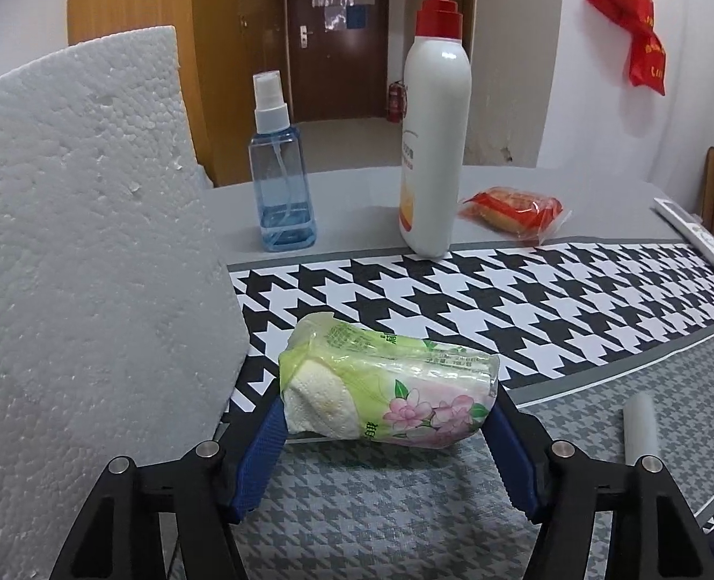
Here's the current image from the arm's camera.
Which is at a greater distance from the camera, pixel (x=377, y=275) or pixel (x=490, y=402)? Pixel (x=377, y=275)
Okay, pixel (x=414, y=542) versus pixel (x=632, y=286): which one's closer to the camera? Pixel (x=414, y=542)
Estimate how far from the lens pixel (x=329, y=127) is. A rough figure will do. 308 cm
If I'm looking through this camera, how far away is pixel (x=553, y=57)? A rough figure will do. 82 cm
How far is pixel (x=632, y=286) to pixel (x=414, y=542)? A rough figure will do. 24 cm
